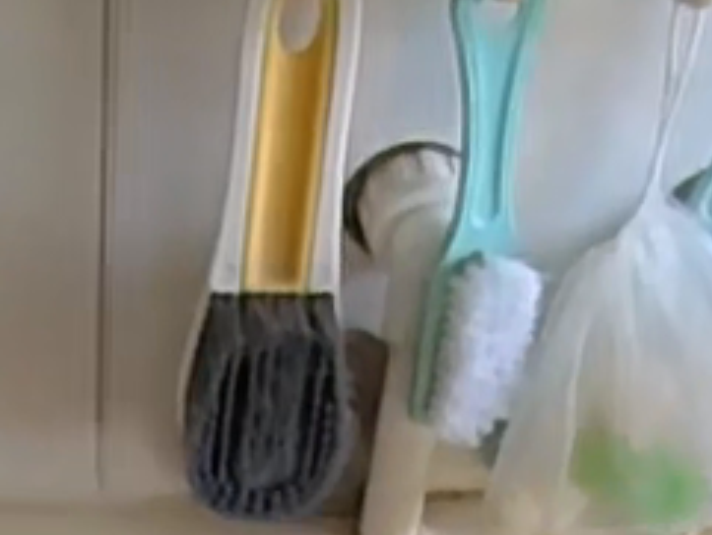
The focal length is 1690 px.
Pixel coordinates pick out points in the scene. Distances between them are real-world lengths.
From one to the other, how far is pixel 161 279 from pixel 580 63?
14.7 cm

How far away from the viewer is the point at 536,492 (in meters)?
0.544

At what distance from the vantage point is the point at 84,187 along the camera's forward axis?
1.745 feet

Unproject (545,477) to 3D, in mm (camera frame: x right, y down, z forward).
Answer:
(61, 68, 542)

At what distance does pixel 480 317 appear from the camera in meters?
0.506

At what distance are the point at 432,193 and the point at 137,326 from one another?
10.8 cm

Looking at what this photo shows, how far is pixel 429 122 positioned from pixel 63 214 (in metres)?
0.120

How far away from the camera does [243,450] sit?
1.703 feet

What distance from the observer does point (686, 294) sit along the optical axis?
1.676 ft

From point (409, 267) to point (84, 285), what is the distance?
109 mm

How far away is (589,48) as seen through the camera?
20.55 inches

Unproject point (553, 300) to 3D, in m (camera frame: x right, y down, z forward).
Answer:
(0.060, 0.010, 0.517)

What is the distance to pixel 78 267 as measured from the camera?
0.549 meters

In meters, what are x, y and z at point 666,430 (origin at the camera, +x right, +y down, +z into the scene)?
(0.098, 0.051, 0.534)

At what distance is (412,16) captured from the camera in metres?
0.523

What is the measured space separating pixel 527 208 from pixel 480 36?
90mm

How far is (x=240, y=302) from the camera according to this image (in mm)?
501

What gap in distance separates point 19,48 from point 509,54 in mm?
148
